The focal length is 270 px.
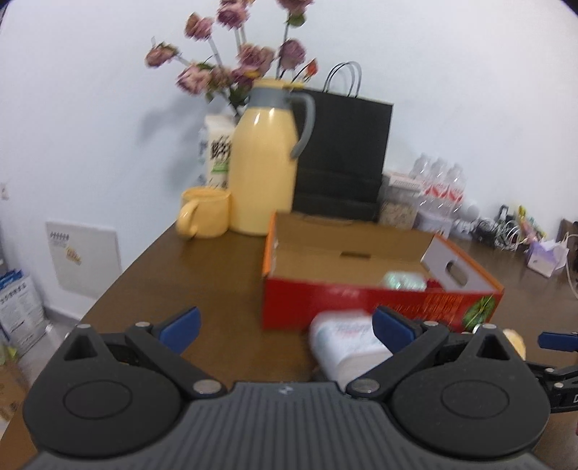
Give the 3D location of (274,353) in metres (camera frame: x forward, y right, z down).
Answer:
(0.260, -0.013, 0.114)

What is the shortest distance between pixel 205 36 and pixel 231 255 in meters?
0.488

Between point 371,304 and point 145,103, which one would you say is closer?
point 371,304

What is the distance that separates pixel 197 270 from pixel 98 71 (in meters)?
0.815

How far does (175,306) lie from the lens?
1.000 feet

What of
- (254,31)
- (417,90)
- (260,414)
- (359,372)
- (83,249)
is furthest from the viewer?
(83,249)

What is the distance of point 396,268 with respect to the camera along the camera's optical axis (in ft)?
1.566

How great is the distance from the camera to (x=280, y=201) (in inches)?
20.83

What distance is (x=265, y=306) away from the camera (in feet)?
0.923

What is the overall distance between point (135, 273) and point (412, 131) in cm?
77.8

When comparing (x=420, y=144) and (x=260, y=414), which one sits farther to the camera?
(x=420, y=144)

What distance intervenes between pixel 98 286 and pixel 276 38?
1.102 meters

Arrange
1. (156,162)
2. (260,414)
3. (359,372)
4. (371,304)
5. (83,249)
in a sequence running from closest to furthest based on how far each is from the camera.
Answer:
1. (260,414)
2. (359,372)
3. (371,304)
4. (156,162)
5. (83,249)

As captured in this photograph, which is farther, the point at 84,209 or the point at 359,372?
the point at 84,209

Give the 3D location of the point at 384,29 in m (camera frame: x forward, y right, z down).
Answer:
(0.569, 0.284, -0.618)

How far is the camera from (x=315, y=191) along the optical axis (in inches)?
25.82

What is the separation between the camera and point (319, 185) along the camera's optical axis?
650mm

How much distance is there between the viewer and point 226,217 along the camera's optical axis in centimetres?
52.0

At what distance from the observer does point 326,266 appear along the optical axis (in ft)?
1.483

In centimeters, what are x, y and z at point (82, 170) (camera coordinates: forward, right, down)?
(73.1, -72.5, -25.3)

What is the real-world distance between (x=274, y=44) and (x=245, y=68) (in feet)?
0.823

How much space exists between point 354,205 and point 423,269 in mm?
253

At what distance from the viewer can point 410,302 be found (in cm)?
27.8
